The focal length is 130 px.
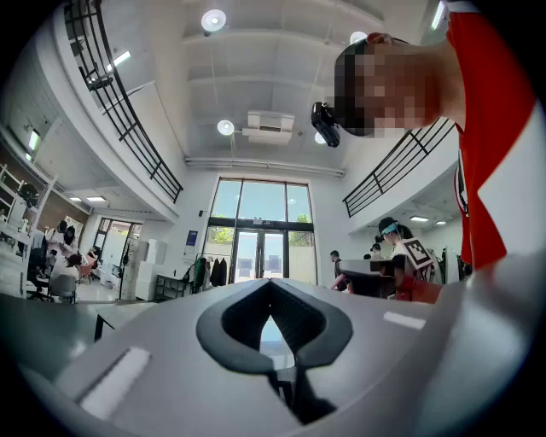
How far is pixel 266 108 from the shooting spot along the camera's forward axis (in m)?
3.603

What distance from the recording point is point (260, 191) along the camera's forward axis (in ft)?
15.872

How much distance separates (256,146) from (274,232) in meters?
3.499

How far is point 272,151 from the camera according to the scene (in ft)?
16.650

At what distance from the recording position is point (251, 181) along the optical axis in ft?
16.312

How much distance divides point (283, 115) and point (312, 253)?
446.4cm

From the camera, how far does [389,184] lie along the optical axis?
279.5 cm

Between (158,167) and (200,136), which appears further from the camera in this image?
(200,136)

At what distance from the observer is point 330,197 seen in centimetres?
471.9

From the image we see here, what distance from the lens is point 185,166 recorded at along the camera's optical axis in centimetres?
423.8

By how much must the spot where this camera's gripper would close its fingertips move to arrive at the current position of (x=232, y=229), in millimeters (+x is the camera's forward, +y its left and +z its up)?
(3978, 1270, -346)

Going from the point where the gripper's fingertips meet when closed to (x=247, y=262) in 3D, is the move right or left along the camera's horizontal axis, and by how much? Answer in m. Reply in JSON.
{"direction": "left", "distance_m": 0.716}

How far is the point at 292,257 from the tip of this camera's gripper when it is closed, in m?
4.088

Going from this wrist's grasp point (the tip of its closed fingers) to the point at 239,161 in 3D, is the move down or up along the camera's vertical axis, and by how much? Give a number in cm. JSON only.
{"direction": "up", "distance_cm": 207.1}

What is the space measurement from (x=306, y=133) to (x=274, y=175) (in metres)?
2.035

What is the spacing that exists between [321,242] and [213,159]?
474.8cm

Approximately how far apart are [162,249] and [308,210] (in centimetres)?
503.9

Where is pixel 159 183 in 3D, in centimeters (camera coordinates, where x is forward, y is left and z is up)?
(290.3, 316.8, 96.0)

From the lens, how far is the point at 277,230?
13.821 feet

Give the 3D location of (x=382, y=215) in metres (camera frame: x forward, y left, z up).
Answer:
(2.916, -3.086, 0.040)

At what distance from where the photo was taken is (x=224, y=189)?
4.695 meters

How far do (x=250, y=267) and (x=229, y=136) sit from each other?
4852 mm

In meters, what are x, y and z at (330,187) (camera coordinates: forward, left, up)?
(4.920, -2.427, 1.213)

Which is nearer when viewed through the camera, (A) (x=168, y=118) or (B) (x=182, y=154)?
(A) (x=168, y=118)
